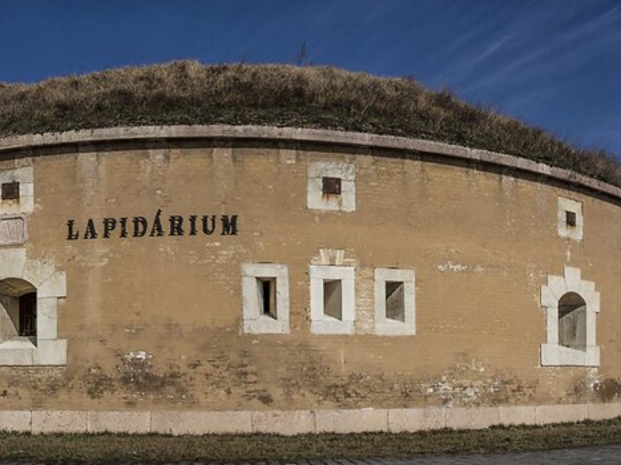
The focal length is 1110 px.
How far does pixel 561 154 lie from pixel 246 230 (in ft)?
23.6

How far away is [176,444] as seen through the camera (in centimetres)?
1385

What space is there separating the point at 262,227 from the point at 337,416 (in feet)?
9.20

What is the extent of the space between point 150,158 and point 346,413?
451 centimetres

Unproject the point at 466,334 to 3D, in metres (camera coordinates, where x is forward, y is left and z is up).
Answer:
(16.80, -2.29, -1.51)

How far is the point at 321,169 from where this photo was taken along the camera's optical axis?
16.0 m

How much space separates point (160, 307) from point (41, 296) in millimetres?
1813

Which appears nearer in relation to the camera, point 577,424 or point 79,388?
point 79,388

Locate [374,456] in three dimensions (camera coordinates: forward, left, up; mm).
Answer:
(12861, -710, -2557)

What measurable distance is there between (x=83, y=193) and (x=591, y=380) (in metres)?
9.27

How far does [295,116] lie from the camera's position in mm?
16334

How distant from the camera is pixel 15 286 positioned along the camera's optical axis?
52.9ft

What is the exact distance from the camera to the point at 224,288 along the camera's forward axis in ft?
50.3

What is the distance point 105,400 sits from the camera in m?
15.2

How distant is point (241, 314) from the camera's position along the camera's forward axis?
15.3 m

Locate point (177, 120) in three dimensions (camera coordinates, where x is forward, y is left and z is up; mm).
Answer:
(15895, 1935, 1629)

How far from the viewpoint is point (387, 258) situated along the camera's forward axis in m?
16.1

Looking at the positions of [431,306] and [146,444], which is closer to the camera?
[146,444]

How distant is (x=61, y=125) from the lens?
16.1 metres

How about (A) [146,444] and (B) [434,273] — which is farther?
(B) [434,273]

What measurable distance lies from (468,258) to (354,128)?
2.65 m
